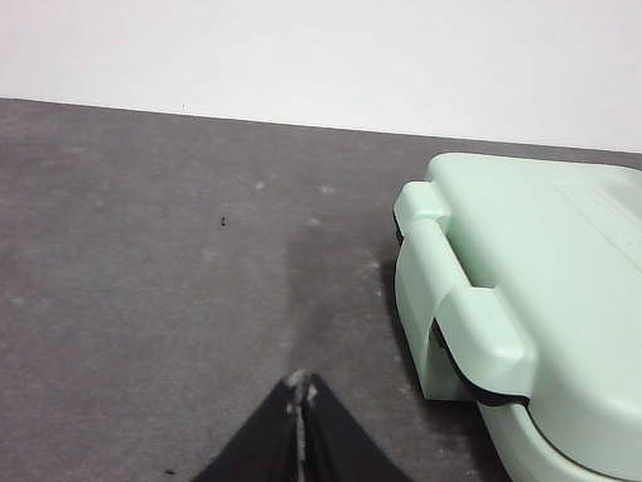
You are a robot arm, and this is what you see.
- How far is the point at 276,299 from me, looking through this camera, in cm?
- ~37.9 cm
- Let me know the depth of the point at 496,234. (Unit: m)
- ~0.302 m
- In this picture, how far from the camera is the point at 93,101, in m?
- ~0.689 m
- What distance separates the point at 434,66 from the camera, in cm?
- ~70.3 cm
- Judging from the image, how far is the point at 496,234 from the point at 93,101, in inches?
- ~21.9 in
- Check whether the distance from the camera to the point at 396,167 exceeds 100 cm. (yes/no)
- no
